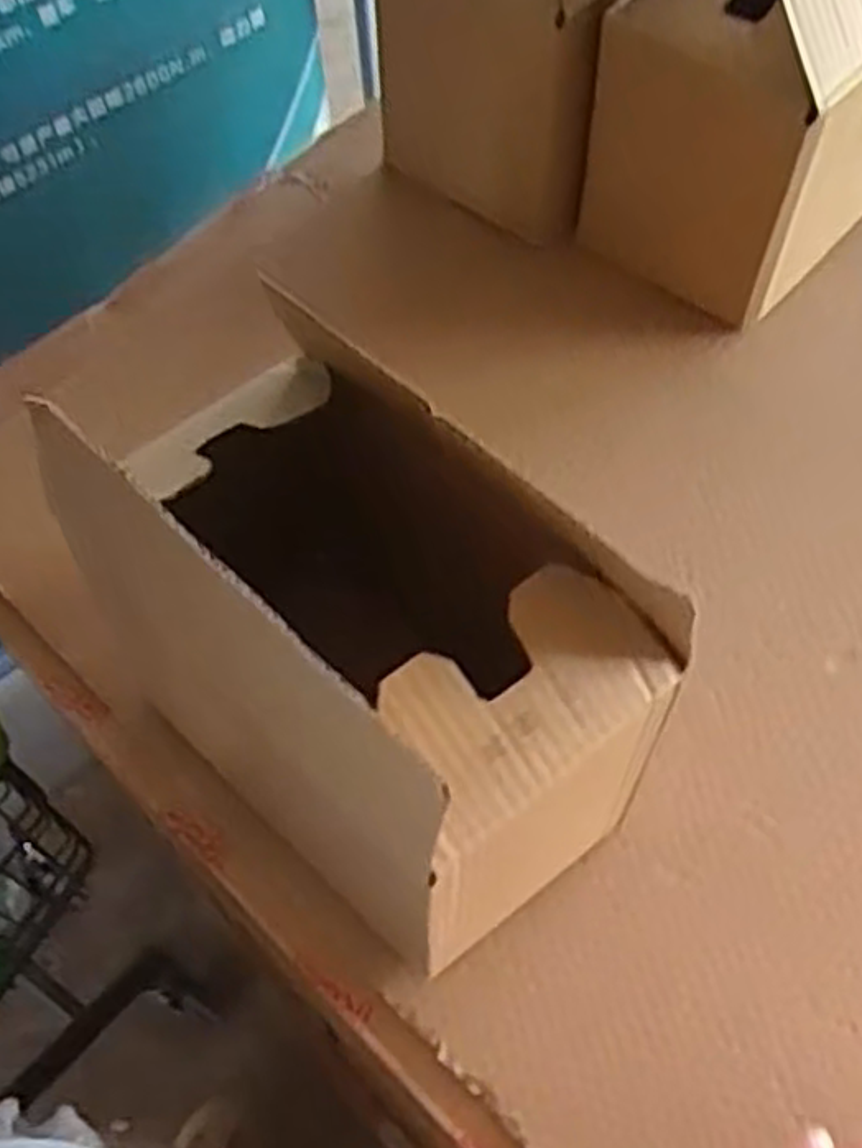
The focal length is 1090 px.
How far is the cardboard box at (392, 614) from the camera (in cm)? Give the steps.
Edge pixels: (28, 399), (530, 901)
True size ≈ 30.9 cm
Size in pixels = √((530 − 28)² + (901 − 399)²) = 710 px
Depth = focal length × true size ÷ size in pixels = 1090 × 30.9 ÷ 710 = 47.4 cm
